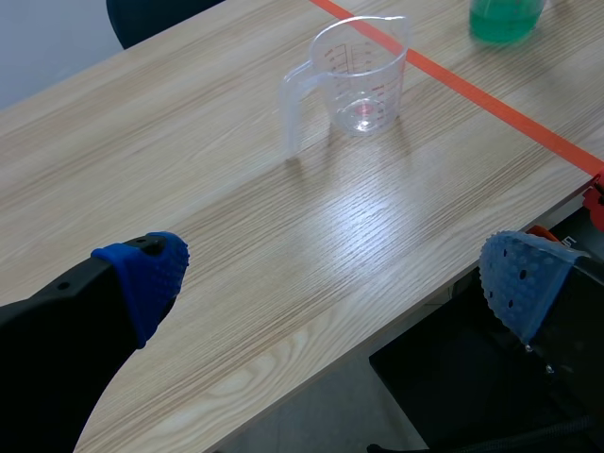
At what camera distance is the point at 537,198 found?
31.6 cm

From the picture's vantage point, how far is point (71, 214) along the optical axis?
1.346ft

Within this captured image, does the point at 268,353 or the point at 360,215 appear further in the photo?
the point at 360,215

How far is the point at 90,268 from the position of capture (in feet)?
0.26

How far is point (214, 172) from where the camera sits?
405mm

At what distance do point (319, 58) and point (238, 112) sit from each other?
136 mm

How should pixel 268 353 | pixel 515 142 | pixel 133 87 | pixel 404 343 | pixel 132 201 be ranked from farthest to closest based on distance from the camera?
pixel 133 87
pixel 404 343
pixel 132 201
pixel 515 142
pixel 268 353

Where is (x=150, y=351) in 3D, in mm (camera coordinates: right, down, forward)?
(-128, 98, 307)

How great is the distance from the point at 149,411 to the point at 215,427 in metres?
0.06

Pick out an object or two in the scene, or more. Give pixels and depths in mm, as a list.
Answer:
- empty measuring cup (359,76): 316 mm

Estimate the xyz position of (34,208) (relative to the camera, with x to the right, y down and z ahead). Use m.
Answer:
(-0.315, -0.030, 0.427)

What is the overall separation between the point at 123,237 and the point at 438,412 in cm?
41.5

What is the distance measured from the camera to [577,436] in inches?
14.95

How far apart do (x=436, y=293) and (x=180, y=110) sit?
0.38 meters

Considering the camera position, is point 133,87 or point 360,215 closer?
point 360,215

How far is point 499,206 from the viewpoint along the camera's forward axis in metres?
0.32

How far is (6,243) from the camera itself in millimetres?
405

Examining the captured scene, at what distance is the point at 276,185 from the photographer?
37.9 centimetres
